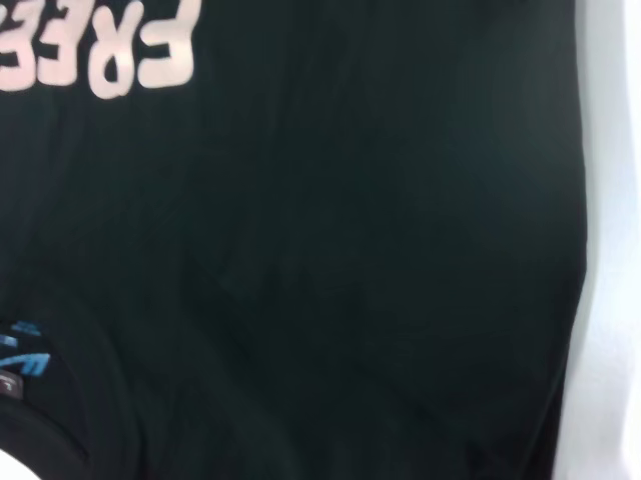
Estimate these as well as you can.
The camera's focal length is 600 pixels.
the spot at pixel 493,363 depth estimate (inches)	8
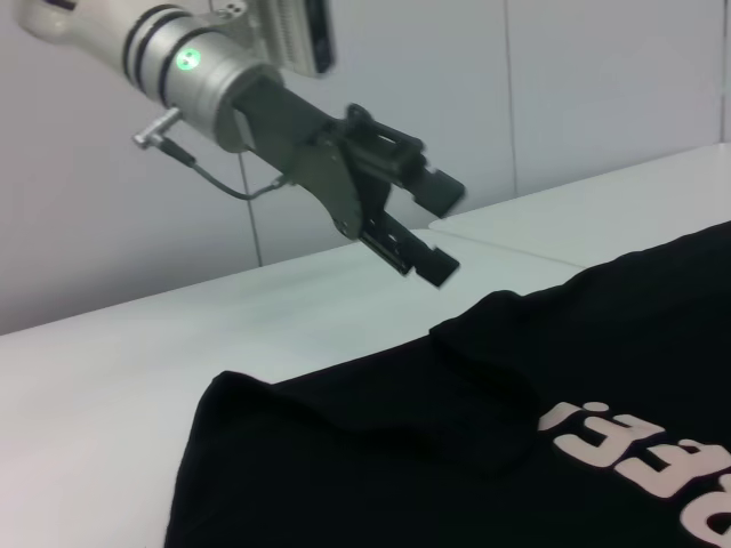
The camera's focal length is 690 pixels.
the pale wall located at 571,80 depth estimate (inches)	39
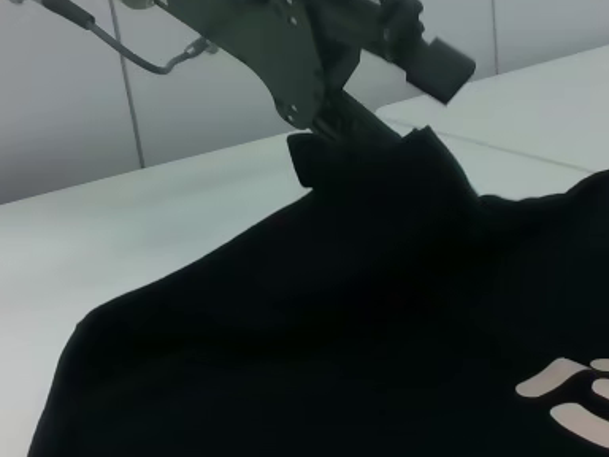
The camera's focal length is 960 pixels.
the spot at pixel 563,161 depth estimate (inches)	27
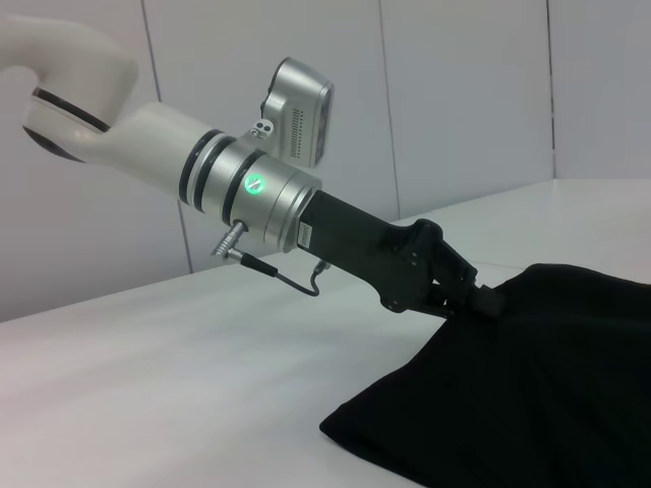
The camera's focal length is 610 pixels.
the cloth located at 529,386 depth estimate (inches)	15
